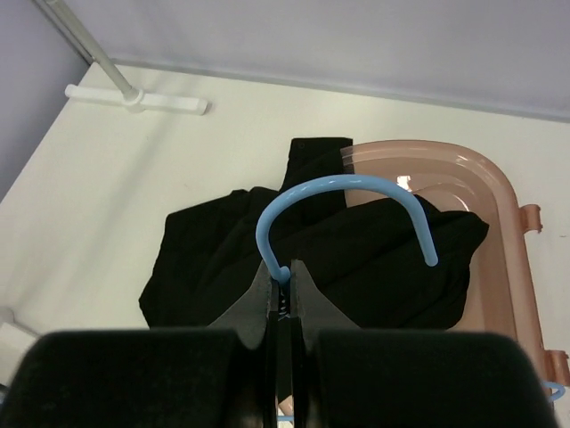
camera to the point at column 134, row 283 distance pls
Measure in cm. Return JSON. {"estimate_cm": 61.5}
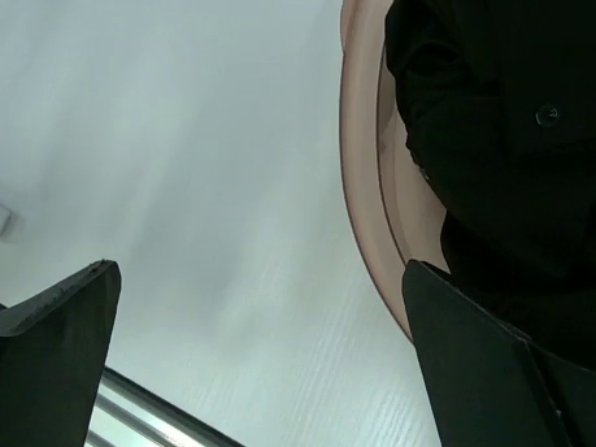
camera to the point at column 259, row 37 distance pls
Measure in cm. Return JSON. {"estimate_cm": 42.5}
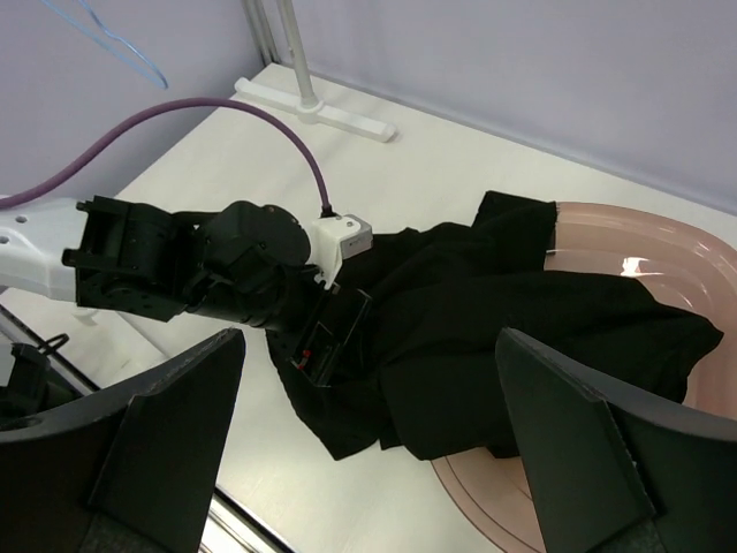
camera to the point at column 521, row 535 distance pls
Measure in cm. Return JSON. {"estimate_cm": 40.4}
